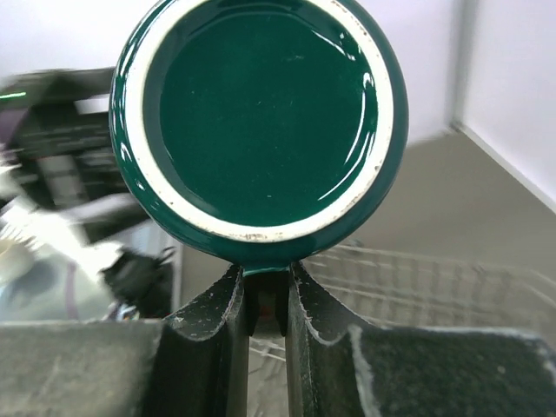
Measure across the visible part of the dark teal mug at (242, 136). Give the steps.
Actual size ≈ 8.2 cm
Edge pixels: (112, 136), (407, 136)
Size in pixels = 407 − 112 = 295 px
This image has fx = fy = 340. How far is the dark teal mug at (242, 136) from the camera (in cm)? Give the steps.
Distance = focal length × actual size ÷ size in pixels = 340 × 8.2 ÷ 295 = 9.5 cm
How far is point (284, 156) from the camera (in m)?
0.10
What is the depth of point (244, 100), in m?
0.10
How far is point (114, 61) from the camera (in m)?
0.65
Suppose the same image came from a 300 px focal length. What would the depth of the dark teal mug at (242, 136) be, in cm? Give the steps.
Distance = focal length × actual size ÷ size in pixels = 300 × 8.2 ÷ 295 = 8.3 cm
